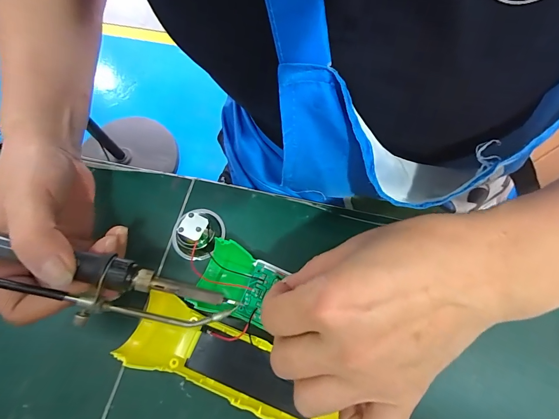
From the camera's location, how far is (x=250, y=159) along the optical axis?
34.7cm

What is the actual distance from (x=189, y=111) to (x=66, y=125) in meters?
0.80

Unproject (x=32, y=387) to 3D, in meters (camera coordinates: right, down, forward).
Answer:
(-0.176, 0.127, 0.227)

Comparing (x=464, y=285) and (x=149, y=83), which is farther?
(x=149, y=83)

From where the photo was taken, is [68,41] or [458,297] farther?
[68,41]

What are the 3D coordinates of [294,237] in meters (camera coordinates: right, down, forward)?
(0.013, 0.024, 0.266)

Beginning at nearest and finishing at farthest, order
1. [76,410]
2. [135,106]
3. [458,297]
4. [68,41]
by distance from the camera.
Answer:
1. [458,297]
2. [76,410]
3. [68,41]
4. [135,106]

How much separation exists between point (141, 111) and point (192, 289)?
781 mm

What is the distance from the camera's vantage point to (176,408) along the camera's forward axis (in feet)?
0.72

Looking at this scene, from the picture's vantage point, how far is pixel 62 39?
25.6cm

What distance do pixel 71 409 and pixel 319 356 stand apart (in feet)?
0.62

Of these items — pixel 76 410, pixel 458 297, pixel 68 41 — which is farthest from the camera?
pixel 68 41

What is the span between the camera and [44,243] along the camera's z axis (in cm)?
17.1

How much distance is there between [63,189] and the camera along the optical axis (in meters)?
0.21

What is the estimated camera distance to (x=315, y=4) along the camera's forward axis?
139 mm

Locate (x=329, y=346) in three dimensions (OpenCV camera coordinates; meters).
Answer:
(0.023, 0.063, 0.146)

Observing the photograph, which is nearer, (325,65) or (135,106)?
(325,65)

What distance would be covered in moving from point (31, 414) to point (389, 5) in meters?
0.33

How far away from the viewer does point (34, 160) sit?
201mm

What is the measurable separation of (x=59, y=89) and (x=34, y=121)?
0.129ft

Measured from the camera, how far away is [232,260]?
9.89 inches

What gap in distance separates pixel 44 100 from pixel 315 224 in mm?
223

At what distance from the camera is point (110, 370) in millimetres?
229
